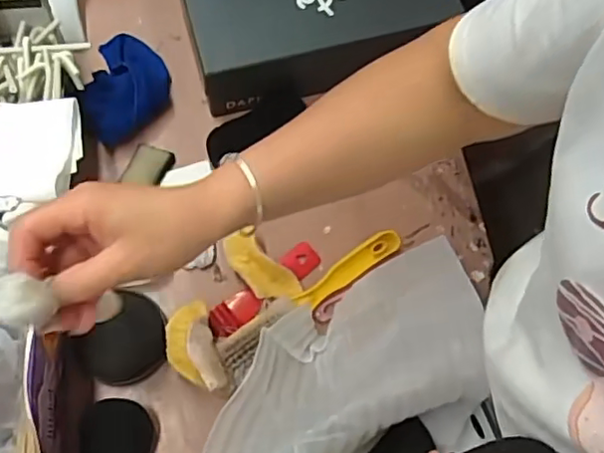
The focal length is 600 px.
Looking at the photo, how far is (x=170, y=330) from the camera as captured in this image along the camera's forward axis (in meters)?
0.592

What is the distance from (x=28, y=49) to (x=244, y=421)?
0.431m

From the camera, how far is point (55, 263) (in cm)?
37.1

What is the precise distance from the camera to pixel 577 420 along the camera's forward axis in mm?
343

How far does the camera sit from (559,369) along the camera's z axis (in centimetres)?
36.3

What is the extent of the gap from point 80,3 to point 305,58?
0.306 metres

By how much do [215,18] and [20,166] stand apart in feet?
0.858

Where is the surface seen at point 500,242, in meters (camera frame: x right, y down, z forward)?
(0.423, 0.034, 1.321)

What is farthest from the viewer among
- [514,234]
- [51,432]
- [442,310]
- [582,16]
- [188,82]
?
[514,234]

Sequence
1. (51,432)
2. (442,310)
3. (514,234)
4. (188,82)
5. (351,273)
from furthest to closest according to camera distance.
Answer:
(514,234) → (188,82) → (351,273) → (442,310) → (51,432)

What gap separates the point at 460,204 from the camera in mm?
690

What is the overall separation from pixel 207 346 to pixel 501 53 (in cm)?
35.7

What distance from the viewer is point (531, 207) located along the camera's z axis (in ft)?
4.343

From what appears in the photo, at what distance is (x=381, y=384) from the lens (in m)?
0.521

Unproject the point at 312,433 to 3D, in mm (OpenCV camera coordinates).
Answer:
(8, 171, 496)

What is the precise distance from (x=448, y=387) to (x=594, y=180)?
0.263 metres

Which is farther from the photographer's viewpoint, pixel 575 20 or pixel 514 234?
pixel 514 234

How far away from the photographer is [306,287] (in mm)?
649

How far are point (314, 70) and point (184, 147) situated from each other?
17.5cm

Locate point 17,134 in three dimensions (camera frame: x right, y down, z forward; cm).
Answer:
(-28.6, -9.2, 57.8)

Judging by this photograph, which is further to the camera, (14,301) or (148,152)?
(148,152)

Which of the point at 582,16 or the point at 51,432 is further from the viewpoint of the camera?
the point at 51,432

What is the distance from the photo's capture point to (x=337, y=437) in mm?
498
